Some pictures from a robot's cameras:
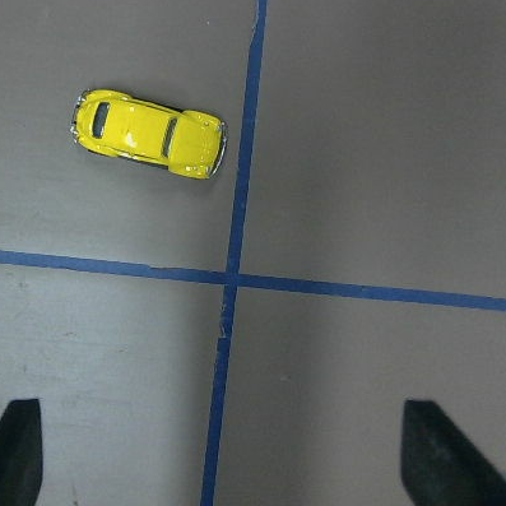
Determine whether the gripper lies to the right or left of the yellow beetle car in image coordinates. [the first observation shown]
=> right
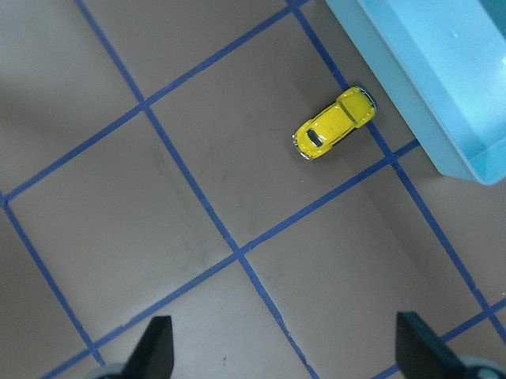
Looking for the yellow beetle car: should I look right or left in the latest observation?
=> right
